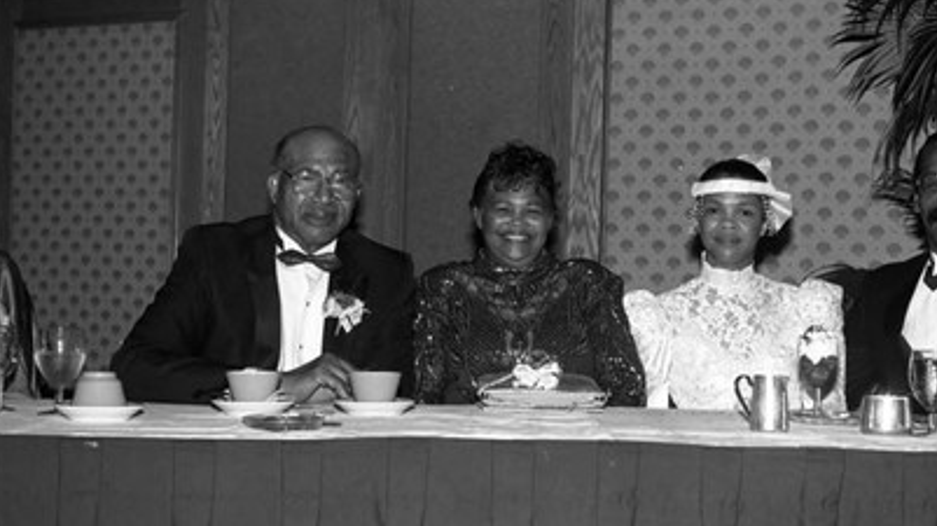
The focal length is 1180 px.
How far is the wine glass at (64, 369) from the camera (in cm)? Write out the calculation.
Edge pixels: (57, 324), (57, 404)
Real size ≈ 17.5 cm
Size in the image = 404 − 324 = 80 px
Distance from the camera = focal length × real size / size in the image = 1180 × 17.5 / 80 = 258.1 cm
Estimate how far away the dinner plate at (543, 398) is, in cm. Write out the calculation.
Edge pixels: (481, 397), (605, 401)
Real size ≈ 29.9 cm
Size in the image = √((605 − 481)² + (401 − 397)²) = 124 px
Distance from the camera = focal length × real size / size in the image = 1180 × 29.9 / 124 = 284.5 cm
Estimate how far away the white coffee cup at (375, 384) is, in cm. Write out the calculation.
Edge pixels: (350, 384), (400, 385)
Real size ≈ 11.3 cm
Size in the image = √((400 − 350)² + (385 − 384)²) = 50 px
Distance from the camera = focal length × real size / size in the image = 1180 × 11.3 / 50 = 266.7 cm
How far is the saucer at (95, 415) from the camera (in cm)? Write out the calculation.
Edge pixels: (58, 413), (142, 413)
Real size ≈ 17.3 cm
Size in the image = 142 − 58 = 84 px
Distance from the camera = focal length × real size / size in the image = 1180 × 17.3 / 84 = 243.0 cm
